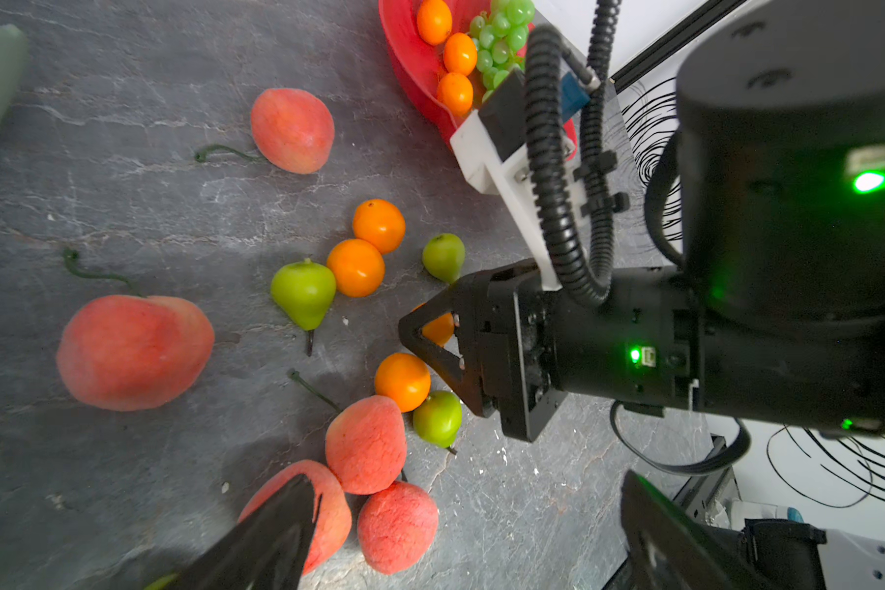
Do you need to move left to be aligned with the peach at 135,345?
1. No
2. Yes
2
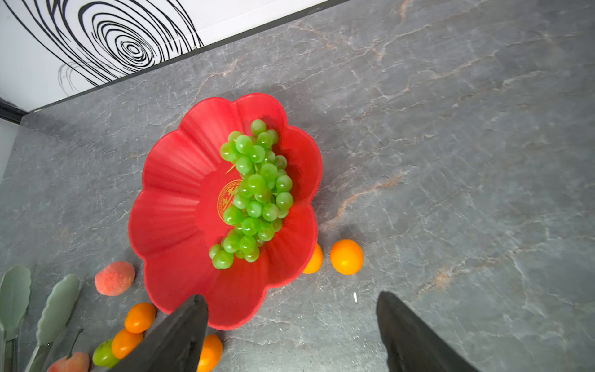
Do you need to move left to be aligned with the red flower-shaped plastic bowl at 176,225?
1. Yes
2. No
1
